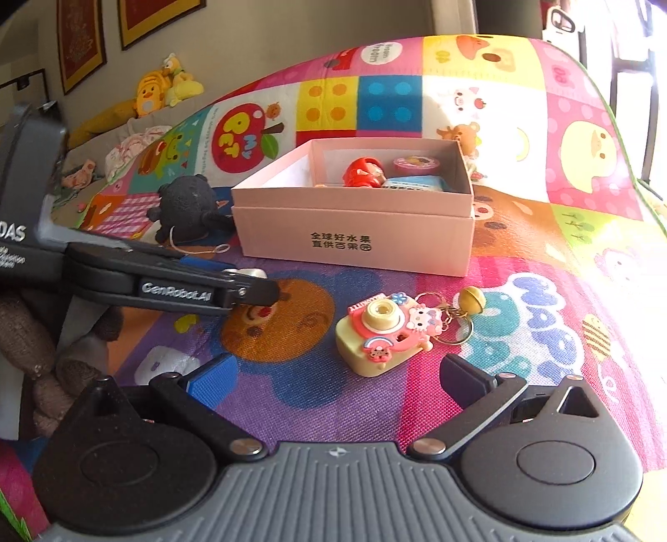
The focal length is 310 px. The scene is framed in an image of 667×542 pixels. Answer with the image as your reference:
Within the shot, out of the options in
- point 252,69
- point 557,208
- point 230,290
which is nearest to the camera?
point 230,290

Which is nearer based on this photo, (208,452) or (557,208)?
(208,452)

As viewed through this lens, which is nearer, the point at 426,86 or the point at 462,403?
the point at 462,403

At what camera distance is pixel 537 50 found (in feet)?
1.087

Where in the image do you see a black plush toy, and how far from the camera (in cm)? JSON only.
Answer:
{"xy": [190, 209], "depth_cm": 30.7}

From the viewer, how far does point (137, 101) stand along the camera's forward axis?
4.060 feet

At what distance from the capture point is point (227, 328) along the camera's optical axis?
0.216 meters

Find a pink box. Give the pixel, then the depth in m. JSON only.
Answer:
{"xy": [354, 234], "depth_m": 0.238}

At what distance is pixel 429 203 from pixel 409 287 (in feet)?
0.214

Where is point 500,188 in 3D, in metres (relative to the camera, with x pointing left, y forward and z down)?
(-0.246, 0.409, -0.141)

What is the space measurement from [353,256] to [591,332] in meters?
0.199

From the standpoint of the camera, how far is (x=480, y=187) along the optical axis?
0.390 meters

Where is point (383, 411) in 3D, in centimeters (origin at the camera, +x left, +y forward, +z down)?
(-2.4, 15.2, 6.8)

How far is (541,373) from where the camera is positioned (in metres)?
0.148

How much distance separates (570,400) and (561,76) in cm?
53.3

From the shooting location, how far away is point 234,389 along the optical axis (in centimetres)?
17.2

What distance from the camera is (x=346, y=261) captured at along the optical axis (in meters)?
0.257

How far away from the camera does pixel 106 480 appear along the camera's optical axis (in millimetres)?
36

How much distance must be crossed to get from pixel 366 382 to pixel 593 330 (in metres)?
0.173
